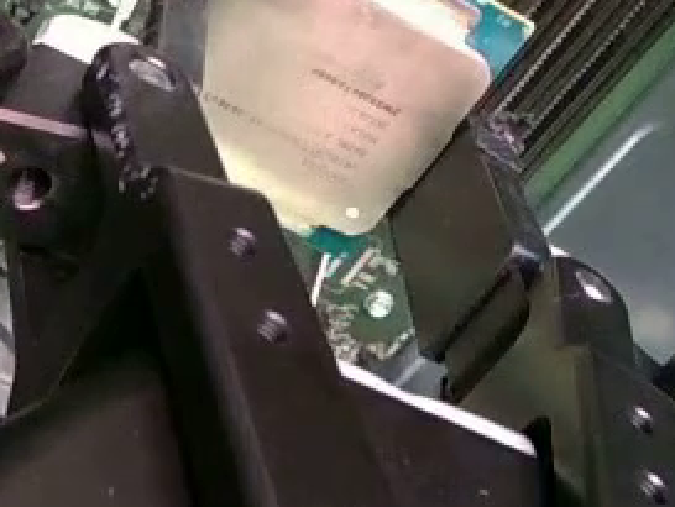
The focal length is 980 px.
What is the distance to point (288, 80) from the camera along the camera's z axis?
143 millimetres

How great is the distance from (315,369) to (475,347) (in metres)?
0.06

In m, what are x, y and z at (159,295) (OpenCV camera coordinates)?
(-0.015, 0.003, 0.082)

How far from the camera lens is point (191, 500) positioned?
7.0 centimetres

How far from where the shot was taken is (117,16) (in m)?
0.21

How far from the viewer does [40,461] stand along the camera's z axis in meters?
0.07

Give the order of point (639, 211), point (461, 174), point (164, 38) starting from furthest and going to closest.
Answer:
point (639, 211) → point (461, 174) → point (164, 38)

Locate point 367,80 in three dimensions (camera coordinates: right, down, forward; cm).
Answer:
(0.4, -2.6, 14.4)

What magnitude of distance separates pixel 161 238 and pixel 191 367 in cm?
1.4

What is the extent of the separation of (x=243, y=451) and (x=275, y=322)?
1.5cm

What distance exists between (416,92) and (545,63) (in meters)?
0.09

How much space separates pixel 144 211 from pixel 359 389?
2.5 centimetres

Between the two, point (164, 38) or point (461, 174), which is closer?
point (164, 38)

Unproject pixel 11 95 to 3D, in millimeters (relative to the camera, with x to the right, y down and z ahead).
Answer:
(-35, -17, 102)

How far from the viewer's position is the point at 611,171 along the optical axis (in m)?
0.24

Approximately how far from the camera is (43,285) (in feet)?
0.34

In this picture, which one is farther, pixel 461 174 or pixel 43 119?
pixel 461 174

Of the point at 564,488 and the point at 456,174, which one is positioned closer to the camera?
the point at 564,488

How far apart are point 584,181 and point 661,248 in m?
0.04

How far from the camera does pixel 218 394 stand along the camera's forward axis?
0.232 feet

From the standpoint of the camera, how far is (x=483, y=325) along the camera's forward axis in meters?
0.13

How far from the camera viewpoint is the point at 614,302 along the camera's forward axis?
4.93 inches

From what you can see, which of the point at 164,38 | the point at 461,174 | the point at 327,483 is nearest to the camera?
the point at 327,483
